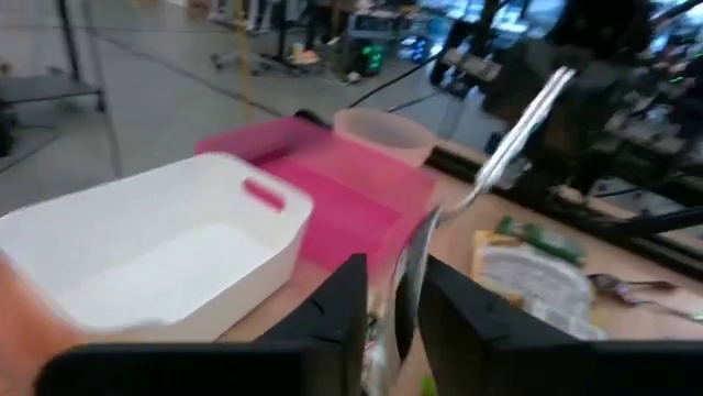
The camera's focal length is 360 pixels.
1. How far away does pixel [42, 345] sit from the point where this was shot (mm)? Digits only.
240
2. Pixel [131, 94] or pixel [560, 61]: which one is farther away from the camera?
pixel [131, 94]
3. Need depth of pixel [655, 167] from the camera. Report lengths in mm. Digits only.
240
